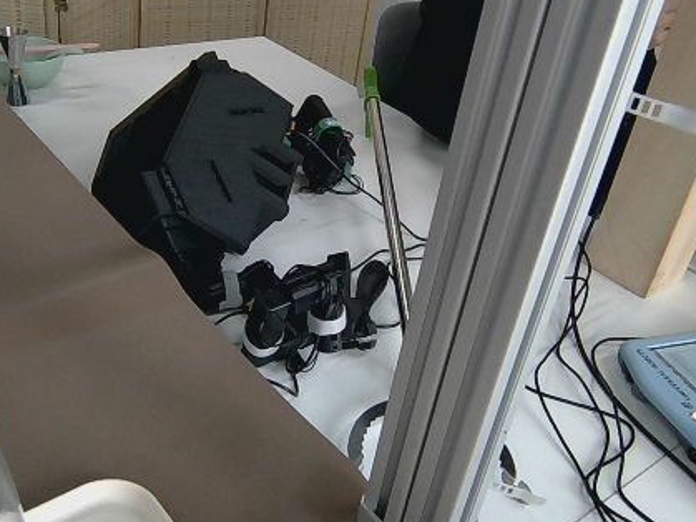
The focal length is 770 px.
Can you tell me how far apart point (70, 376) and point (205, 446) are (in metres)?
0.12

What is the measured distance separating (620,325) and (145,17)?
5.528 ft

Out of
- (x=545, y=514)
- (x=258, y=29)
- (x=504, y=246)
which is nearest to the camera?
(x=504, y=246)

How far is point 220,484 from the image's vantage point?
51.2cm

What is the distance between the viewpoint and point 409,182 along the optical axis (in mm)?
1183

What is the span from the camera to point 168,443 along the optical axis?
1.757ft

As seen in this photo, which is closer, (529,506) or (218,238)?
(529,506)

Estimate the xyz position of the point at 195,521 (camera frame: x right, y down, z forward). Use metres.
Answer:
(-0.097, 0.165, 0.485)

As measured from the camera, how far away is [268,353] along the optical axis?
74.5 centimetres

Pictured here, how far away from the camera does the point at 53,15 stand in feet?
5.69

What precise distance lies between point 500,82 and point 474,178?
0.155 ft

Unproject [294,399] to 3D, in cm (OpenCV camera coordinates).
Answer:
(-5.1, 13.3, 73.9)

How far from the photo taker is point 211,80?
890mm

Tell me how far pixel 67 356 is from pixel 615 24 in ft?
1.54

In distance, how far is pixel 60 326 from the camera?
620 millimetres

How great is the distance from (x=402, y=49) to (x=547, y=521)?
107.7cm

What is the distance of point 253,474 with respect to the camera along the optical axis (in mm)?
523

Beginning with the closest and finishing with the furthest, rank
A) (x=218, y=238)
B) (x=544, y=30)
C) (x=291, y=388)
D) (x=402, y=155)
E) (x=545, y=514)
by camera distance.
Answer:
(x=544, y=30) < (x=545, y=514) < (x=291, y=388) < (x=218, y=238) < (x=402, y=155)

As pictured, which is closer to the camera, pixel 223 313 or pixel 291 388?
pixel 291 388

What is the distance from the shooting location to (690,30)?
86.3cm

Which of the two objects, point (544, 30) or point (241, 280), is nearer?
point (544, 30)

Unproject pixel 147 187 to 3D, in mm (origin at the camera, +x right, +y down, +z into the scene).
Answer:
(-205, -76, 774)

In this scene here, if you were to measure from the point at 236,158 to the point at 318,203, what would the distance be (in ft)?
0.78
